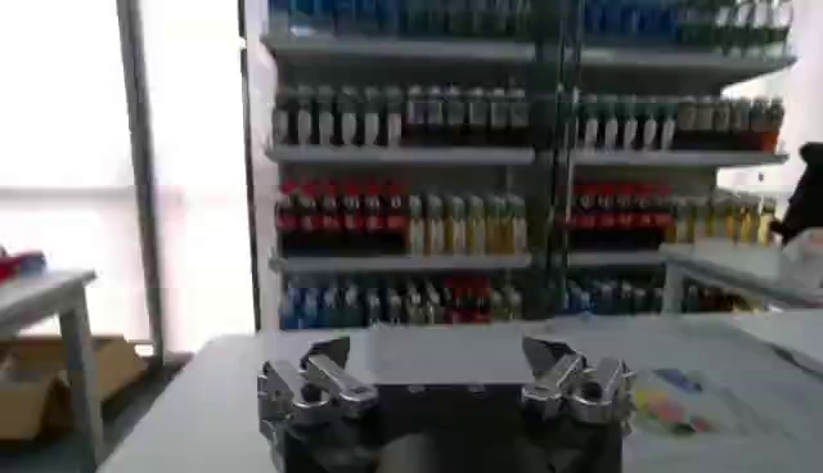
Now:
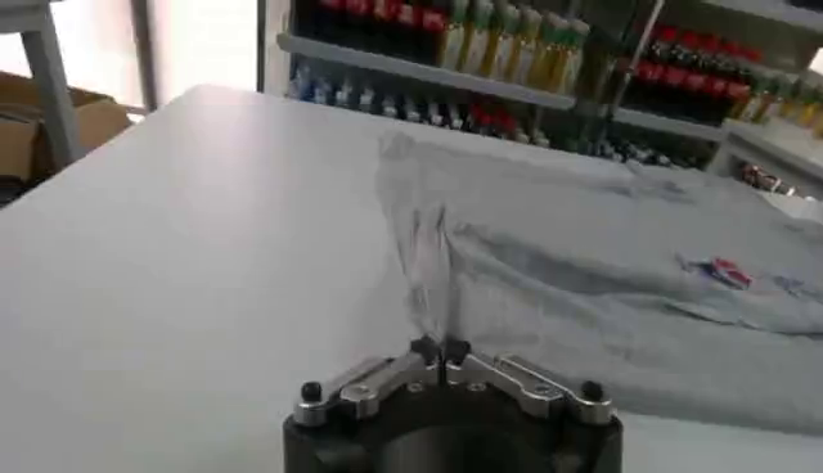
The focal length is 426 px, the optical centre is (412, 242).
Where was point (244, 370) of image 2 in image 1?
out of view
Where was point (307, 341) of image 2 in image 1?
out of view
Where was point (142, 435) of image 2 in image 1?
out of view
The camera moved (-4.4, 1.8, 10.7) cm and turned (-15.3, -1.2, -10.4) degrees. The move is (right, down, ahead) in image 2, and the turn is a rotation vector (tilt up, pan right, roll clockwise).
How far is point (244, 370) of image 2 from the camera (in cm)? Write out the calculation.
Same point in image 1: out of view, so can't triangulate
Depth by eye ≈ 19.9 cm
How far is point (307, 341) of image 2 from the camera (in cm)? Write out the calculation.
Same point in image 1: out of view, so can't triangulate
Depth by eye ≈ 22.1 cm
